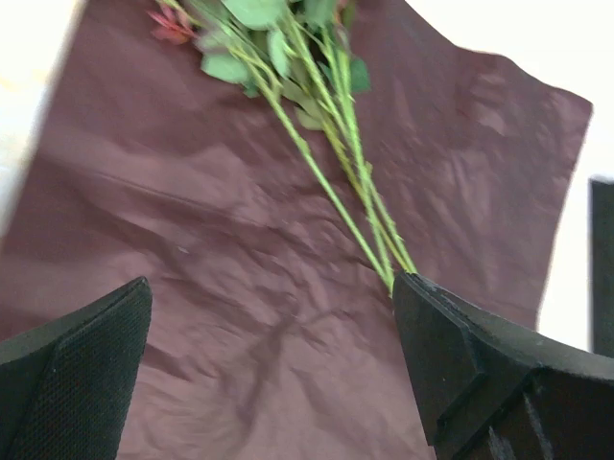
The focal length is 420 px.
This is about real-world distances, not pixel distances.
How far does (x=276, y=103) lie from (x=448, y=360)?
10.18 inches

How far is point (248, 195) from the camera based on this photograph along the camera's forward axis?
1.075 ft

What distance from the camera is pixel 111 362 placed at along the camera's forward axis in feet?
0.35

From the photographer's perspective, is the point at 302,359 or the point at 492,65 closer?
the point at 302,359

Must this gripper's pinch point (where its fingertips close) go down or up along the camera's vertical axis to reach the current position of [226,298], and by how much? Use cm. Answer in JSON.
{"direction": "down", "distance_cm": 3.2}

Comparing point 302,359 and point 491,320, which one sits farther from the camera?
point 302,359

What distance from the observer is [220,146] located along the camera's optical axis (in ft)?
1.04

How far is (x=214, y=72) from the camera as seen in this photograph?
302 millimetres

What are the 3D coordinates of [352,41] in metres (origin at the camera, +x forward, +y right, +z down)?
(0.387, 0.042, -0.175)

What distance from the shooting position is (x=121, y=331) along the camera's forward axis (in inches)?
4.51

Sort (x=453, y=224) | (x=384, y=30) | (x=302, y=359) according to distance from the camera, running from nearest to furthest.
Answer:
(x=302, y=359), (x=384, y=30), (x=453, y=224)

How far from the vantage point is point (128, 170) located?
0.917ft

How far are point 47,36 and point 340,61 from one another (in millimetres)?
212

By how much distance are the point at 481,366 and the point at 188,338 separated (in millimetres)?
237

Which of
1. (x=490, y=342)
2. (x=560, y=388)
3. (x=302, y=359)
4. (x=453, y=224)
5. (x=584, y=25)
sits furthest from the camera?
(x=584, y=25)

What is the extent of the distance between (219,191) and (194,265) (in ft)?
0.20

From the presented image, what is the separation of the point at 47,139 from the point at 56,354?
22.7 centimetres

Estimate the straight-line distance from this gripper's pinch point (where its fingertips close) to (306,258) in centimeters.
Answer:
20.3

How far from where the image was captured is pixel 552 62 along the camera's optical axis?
56.7 cm

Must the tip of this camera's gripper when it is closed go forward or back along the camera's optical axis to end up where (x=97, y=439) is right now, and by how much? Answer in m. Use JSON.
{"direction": "back", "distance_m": 0.050}

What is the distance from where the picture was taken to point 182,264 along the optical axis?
29.3 cm

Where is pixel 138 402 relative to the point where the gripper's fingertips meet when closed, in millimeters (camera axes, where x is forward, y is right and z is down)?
(118, -101, 96)

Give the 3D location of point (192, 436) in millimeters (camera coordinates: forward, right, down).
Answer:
(290, -82, 148)

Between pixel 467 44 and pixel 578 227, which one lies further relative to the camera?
pixel 578 227

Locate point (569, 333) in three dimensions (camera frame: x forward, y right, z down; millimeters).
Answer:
(560, 340, 134)

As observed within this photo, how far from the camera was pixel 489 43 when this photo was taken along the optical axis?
1.638 ft

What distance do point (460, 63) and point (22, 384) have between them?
503mm
